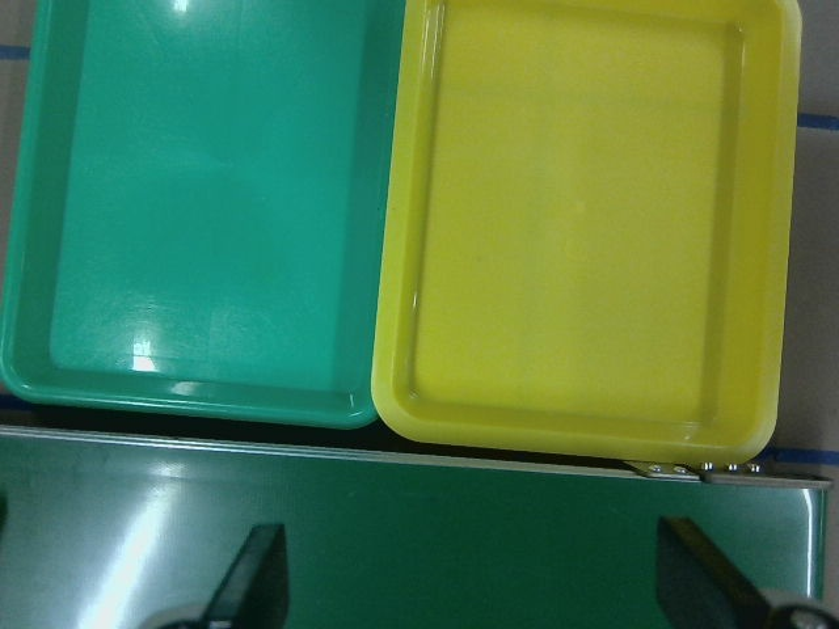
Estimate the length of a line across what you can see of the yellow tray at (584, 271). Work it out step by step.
Actual span ≈ 25.9 cm
Opposite edges: (388, 208), (788, 234)
Span in pixels = √((788 − 388)² + (234 − 208)²) = 401 px
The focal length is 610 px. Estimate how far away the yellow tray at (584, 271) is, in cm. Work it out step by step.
Depth = focal length × actual span ÷ span in pixels = 610 × 25.9 ÷ 401 = 39.4 cm
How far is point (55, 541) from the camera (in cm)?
33.7
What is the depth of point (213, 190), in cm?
41.3
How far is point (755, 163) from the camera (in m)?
0.409
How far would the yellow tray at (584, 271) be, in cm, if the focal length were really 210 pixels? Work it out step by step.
Depth = focal length × actual span ÷ span in pixels = 210 × 25.9 ÷ 401 = 13.6 cm
